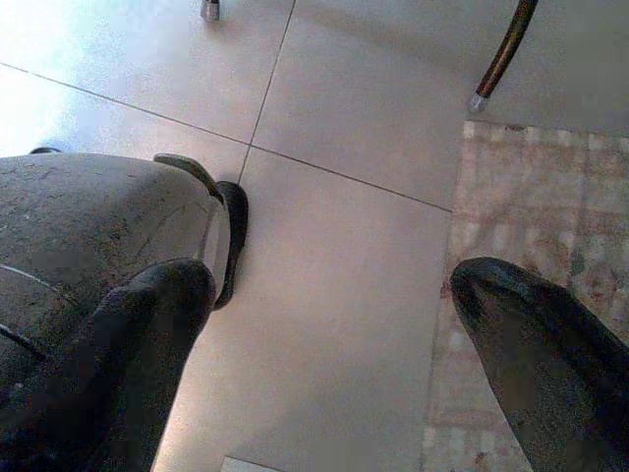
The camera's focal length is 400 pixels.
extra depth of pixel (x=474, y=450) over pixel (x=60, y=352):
58 centimeters
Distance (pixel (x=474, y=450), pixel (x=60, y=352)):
74 centimeters
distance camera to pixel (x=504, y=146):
60 centimeters
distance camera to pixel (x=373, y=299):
61 centimeters
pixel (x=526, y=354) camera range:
7 centimeters
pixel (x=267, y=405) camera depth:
62 centimeters
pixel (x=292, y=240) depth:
60 centimeters
